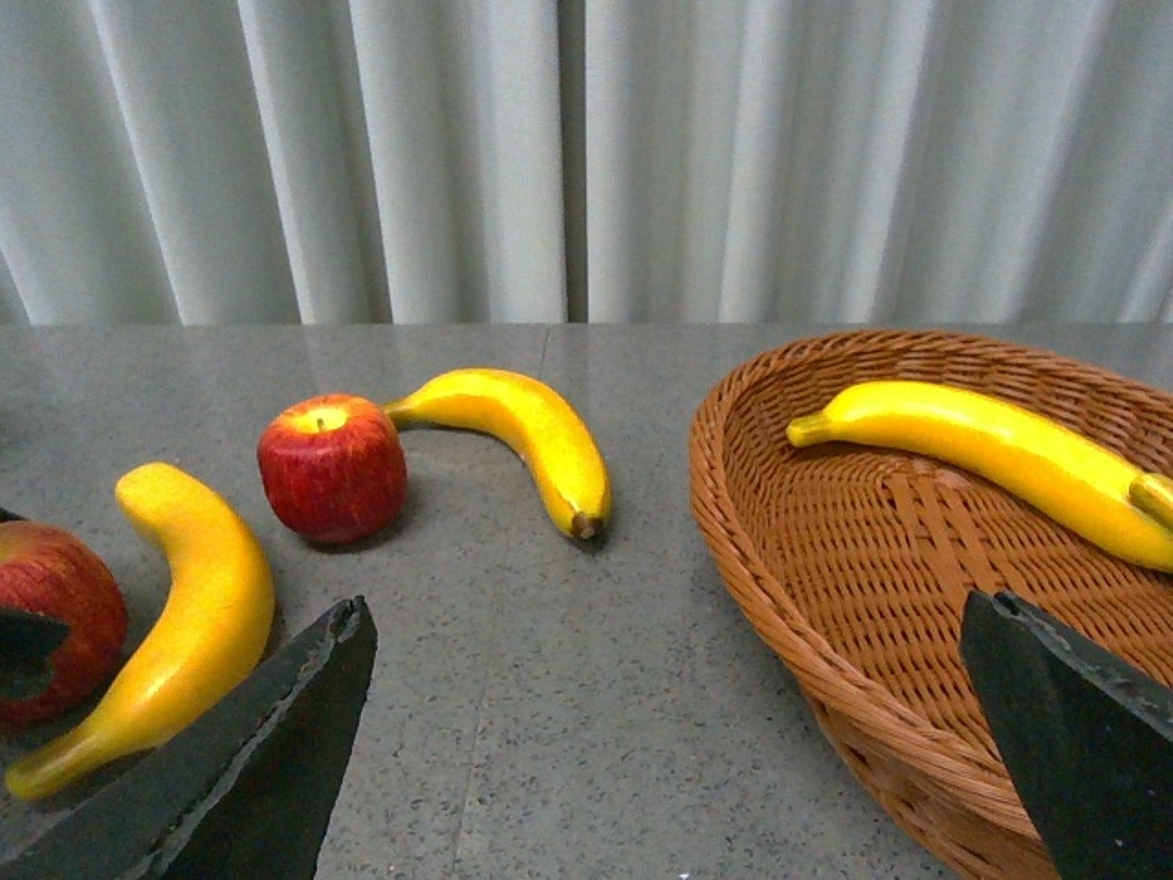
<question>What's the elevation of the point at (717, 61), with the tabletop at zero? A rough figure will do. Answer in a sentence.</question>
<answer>Measured up from the tabletop, the point at (717, 61) is at 20 cm.</answer>
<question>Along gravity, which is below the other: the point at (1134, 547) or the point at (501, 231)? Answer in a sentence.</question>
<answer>Of the point at (1134, 547) and the point at (501, 231), the point at (1134, 547) is lower.</answer>
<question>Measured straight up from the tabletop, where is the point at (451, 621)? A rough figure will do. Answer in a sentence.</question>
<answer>The point at (451, 621) is 0 cm above the tabletop.</answer>
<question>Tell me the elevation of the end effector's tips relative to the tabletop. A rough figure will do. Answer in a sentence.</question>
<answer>To bring its tips level with the tabletop, the hand must descend 15 cm.</answer>
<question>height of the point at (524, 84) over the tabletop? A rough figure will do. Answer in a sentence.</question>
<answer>Measured up from the tabletop, the point at (524, 84) is at 19 cm.</answer>
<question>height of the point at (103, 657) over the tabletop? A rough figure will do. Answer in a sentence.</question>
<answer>Relative to the tabletop, the height of the point at (103, 657) is 2 cm.</answer>
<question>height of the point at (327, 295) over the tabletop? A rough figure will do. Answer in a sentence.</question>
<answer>The point at (327, 295) is 2 cm above the tabletop.</answer>
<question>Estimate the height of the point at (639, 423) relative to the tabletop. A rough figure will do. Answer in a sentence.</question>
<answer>Measured up from the tabletop, the point at (639, 423) is at 0 cm.</answer>
